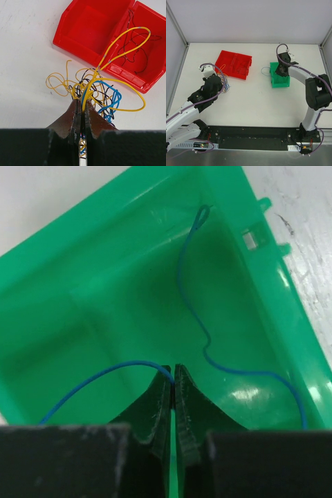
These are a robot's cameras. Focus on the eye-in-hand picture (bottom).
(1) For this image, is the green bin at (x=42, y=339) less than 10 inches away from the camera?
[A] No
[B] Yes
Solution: [B]
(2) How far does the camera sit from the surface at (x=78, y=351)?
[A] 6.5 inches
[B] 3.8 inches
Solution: [A]
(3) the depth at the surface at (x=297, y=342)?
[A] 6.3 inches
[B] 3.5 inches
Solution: [B]
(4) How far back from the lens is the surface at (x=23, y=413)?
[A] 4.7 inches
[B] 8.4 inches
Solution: [A]
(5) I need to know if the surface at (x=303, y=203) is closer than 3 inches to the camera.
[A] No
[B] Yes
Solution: [A]
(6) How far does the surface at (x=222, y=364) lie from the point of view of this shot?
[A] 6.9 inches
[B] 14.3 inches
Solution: [A]
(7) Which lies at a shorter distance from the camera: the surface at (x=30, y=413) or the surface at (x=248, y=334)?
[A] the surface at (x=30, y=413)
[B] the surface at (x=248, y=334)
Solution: [A]
